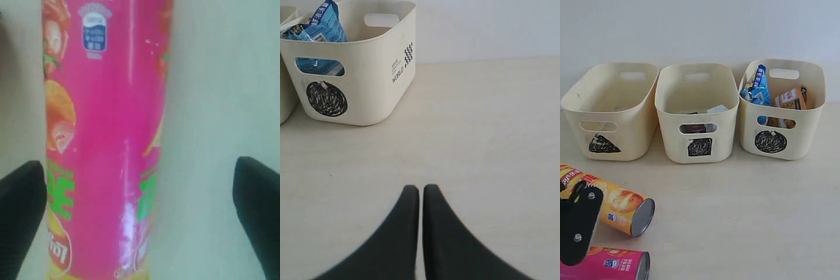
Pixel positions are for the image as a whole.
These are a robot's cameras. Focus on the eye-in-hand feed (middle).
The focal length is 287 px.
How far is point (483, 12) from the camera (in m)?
0.61
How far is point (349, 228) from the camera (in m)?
0.32
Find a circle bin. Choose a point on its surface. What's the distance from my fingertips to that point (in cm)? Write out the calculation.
Where the fingertips would meet: pixel (423, 204), depth ≈ 12.0 cm
Circle bin: pixel (373, 87), depth ≈ 43.1 cm
Forward = object depth - fingertip depth = 43.1 - 12.0 = 31.1 cm
Right of the fingertips ≈ -7.6 cm
Down from the fingertips ≈ -9.2 cm
Total distance = sqrt(forward^2 + right^2 + down^2) = sqrt(31.1^2 + (-7.6)^2 + (-9.2)^2) = 33.3 cm
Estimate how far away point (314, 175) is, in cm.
38.4
